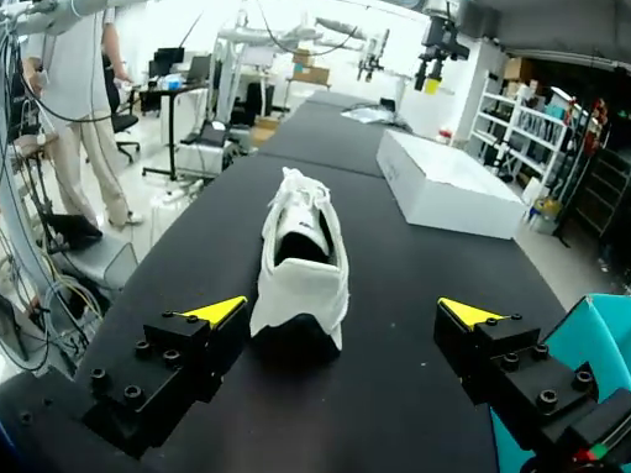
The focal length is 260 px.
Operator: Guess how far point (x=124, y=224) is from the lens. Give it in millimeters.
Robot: 1406 millimeters
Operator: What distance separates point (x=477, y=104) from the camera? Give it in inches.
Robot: 145.8 inches
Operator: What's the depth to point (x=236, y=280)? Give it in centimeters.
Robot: 30.5 centimeters
